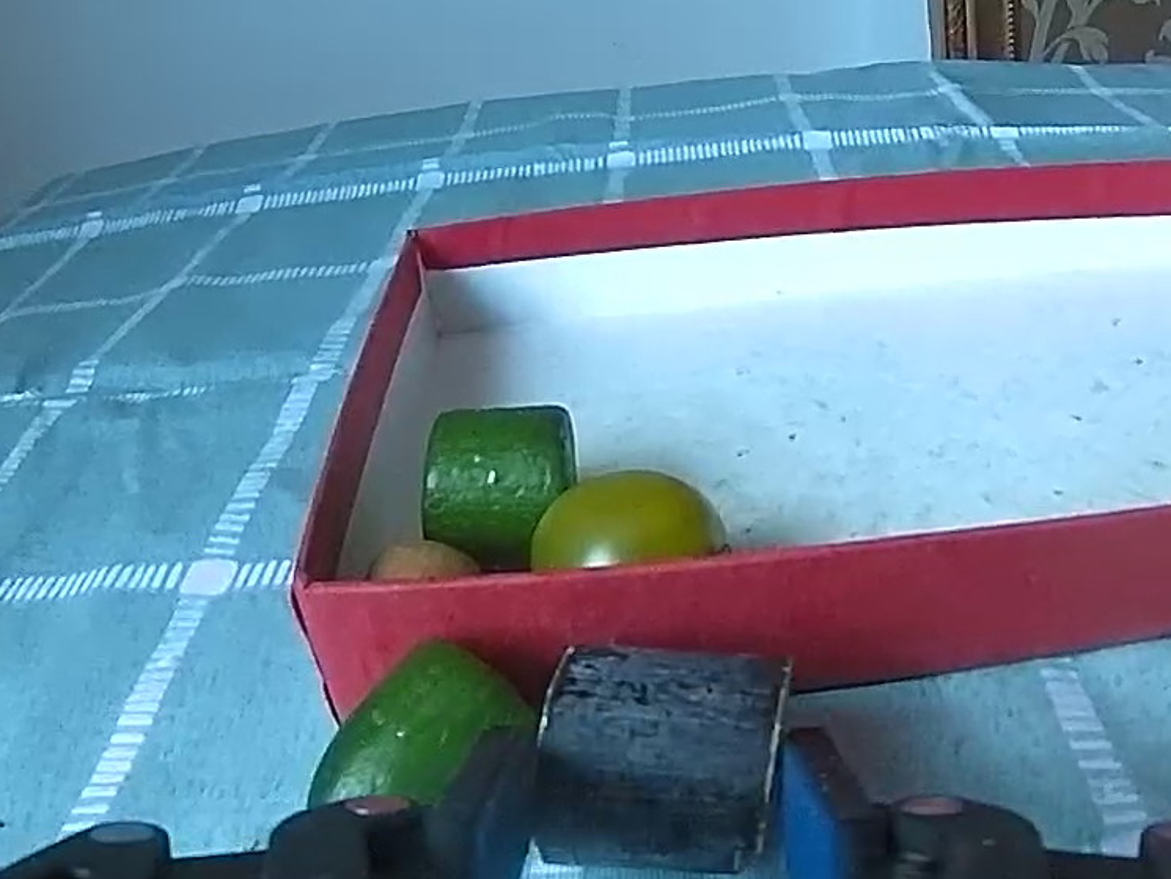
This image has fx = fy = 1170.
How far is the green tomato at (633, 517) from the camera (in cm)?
20.7
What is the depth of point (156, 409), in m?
0.335
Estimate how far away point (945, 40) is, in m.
0.858
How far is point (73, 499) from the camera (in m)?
0.294
